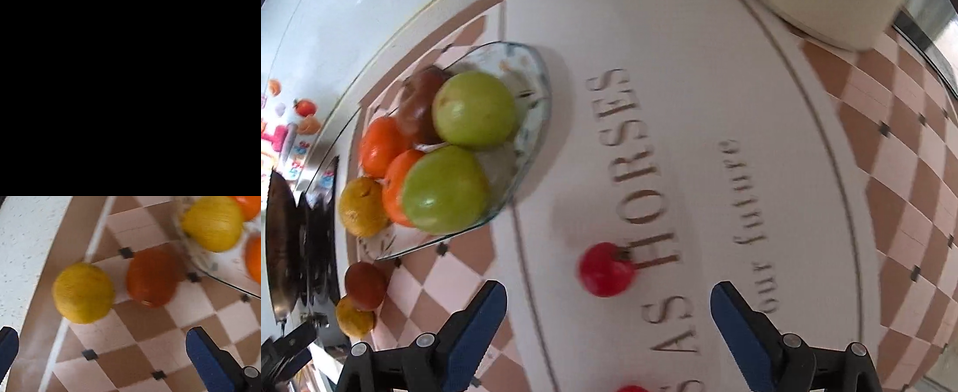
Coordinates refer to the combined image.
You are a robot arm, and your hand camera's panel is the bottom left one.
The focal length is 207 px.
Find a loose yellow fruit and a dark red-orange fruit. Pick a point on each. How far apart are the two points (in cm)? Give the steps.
Loose yellow fruit: at (84, 293), depth ≈ 18.0 cm
Dark red-orange fruit: at (152, 277), depth ≈ 18.2 cm
Offset across the image ≈ 6.3 cm
Depth offset = 18.2 − 18.0 = 0.2 cm
Straight-line distance = √(offset across the image² + depth offset²) = √(6.3² + 0.2²) = 6.3 cm
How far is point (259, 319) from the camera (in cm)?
22.0
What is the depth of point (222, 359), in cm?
7.0
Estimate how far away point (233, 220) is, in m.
0.172
